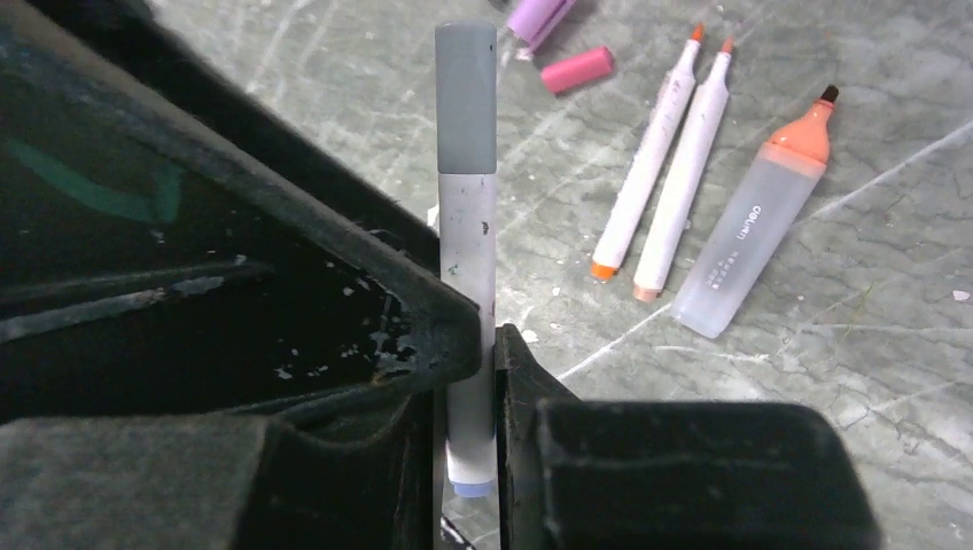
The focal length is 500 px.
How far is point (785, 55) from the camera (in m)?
0.191
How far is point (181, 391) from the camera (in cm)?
6.9
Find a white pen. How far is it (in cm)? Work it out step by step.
Position in the image: (710, 96)
Edge pixels: (641, 300), (731, 38)
Size in the image = √((731 − 641)² + (300 − 38)²) = 277 px
Physical size ≈ 11.1 cm
Distance = focal length × physical size / size in the image = 500 × 11.1 / 277 = 20.0 cm
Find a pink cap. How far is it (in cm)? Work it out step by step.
Position in the image: (589, 65)
Edge pixels: (544, 82), (613, 57)
Size in the image = √((613 − 544)² + (82 − 57)²) = 73 px
Physical size ≈ 3.2 cm
Distance = focal length × physical size / size in the image = 500 × 3.2 / 73 = 21.9 cm
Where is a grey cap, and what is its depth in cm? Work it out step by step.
Position in the image: (464, 37)
Edge pixels: (436, 97), (496, 97)
Size in the image = 496 − 436 = 60 px
Physical size ≈ 1.3 cm
Distance = focal length × physical size / size in the image = 500 × 1.3 / 60 = 10.8 cm
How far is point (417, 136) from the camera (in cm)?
28.3
